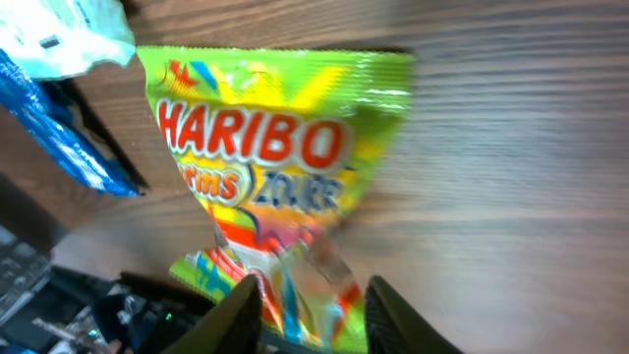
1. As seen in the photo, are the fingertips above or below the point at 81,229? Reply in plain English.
The fingertips appear below the point at 81,229 in the photo.
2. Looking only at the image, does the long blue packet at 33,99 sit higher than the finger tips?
Yes.
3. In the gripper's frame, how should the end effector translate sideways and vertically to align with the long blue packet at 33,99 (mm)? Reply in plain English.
In the end effector's frame, pointing the fingers straight at the long blue packet at 33,99 calls for a shift of 173 millimeters to the left and 33 millimeters up.
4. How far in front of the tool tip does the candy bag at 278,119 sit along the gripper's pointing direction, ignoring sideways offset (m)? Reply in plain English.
Projected onto the approach axis, the distance from the fingertips to the candy bag at 278,119 comes to 0.071 meters.
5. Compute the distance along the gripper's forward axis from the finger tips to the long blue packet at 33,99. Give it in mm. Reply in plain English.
In the gripper's forward direction, the gap from the tips to the long blue packet at 33,99 measures 124 millimeters.
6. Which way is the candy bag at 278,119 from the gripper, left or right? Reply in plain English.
The side of the gripper that the candy bag at 278,119 is on is the left.
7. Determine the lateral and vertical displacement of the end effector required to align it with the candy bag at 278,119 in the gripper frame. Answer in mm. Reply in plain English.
The alignment correction needed for the candy bag at 278,119 in the gripper frame is 15 millimeters to the left and 34 millimeters up.
